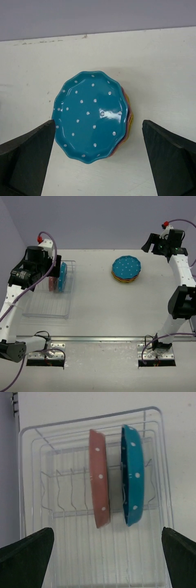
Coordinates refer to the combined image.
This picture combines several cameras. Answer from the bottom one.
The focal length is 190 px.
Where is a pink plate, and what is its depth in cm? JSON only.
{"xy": [99, 479], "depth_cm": 28.3}
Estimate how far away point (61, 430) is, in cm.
50.9
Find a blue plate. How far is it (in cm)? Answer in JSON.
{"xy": [131, 474], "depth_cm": 27.1}
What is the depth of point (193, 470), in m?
0.445
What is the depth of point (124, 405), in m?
0.487
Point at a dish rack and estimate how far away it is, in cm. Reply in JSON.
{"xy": [103, 561], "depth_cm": 45.8}
